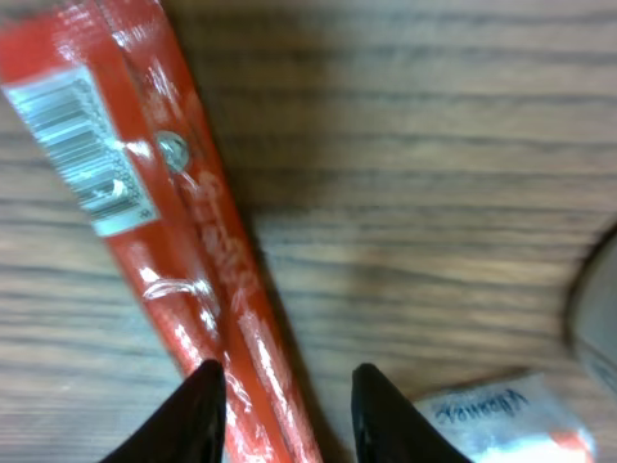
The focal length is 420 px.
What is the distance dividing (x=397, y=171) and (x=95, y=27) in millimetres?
68

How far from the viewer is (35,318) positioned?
10.2 centimetres

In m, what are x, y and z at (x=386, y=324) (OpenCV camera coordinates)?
(0.021, 0.025, 0.114)

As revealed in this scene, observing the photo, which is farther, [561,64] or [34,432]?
[34,432]

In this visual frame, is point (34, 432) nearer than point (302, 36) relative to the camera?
No

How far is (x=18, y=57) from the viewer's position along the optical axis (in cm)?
7.4

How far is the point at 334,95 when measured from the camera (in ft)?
0.289

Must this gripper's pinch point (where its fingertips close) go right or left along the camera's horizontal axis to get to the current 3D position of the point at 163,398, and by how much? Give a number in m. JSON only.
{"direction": "left", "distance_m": 0.038}

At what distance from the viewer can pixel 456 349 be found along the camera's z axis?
0.395 ft

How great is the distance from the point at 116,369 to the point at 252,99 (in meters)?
0.081

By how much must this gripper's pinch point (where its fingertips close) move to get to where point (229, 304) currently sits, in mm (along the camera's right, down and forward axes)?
(-15, -18, 2)

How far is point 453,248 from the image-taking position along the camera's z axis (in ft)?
0.349

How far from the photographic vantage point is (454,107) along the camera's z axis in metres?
0.092

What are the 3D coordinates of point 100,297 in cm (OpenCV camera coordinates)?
(-5.2, 1.6, 10.2)

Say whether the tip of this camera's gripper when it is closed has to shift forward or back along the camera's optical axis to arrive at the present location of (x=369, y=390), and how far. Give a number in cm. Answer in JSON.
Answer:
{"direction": "back", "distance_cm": 1.7}

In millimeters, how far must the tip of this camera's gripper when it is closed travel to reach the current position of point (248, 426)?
25

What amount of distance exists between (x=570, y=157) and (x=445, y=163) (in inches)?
1.19

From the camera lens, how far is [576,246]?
0.361ft

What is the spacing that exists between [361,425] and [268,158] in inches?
2.33

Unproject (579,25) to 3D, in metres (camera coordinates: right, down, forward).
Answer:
(0.056, -0.043, 0.087)

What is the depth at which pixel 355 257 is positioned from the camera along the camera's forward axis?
105mm

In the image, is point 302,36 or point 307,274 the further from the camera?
point 307,274

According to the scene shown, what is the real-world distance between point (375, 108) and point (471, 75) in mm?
21

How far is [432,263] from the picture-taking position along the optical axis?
0.353 feet

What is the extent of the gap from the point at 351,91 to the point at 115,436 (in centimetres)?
11.7
